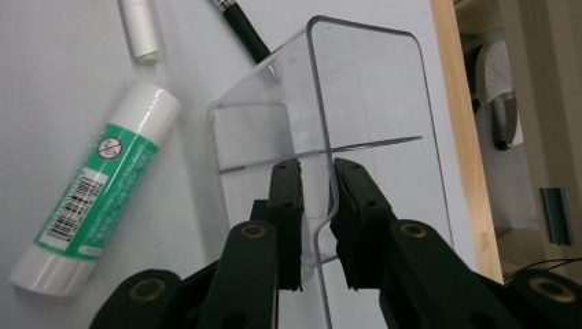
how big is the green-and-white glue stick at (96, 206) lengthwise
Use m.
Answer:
It's 0.095 meters long.
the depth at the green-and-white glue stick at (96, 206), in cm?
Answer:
About 12.3 centimeters from the camera.
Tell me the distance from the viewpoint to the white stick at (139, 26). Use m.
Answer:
Roughly 0.155 meters from the viewpoint.
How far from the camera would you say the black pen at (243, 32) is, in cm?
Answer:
Approximately 18.8 centimeters.
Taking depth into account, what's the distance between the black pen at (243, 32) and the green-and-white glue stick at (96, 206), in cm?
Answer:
Looks like 13.0 centimeters.
